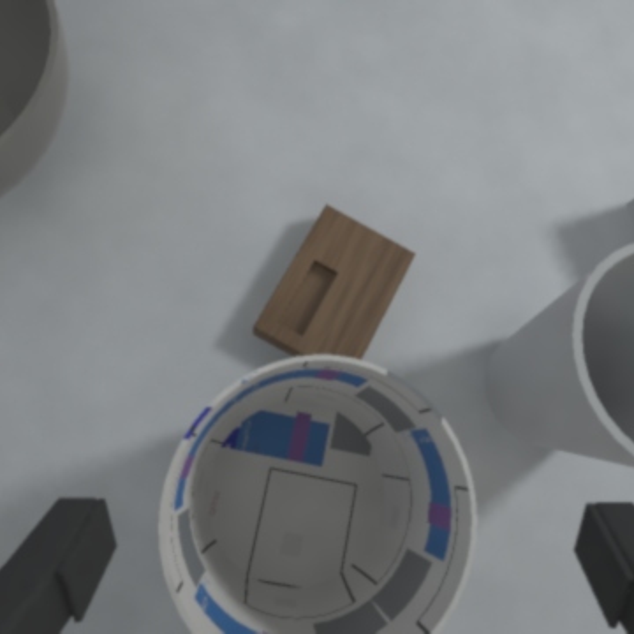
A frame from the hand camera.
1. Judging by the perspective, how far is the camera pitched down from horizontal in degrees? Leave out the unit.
74
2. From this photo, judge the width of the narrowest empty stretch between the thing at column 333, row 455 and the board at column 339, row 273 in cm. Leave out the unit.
1.0
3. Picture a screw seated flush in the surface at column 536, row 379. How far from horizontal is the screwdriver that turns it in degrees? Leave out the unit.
7
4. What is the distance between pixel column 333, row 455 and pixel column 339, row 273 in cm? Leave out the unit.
7.7
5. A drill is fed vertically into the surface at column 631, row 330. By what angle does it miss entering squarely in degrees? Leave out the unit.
82
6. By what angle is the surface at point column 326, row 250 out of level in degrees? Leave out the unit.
0
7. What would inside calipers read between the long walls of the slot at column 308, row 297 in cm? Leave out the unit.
1.2
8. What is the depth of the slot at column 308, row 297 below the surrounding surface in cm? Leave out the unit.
0.5
